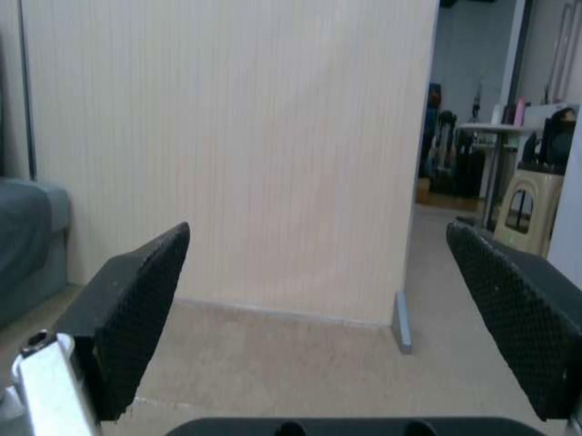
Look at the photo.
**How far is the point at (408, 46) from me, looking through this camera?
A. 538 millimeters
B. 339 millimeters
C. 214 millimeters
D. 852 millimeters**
D

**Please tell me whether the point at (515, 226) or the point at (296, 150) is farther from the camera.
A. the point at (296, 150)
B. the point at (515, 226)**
B

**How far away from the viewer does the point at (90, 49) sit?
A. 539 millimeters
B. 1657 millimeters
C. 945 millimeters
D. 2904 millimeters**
C

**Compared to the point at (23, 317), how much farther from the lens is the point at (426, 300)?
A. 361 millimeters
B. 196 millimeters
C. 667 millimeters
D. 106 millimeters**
A

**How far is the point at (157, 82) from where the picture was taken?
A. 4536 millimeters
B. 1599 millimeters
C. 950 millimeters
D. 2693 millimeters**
C

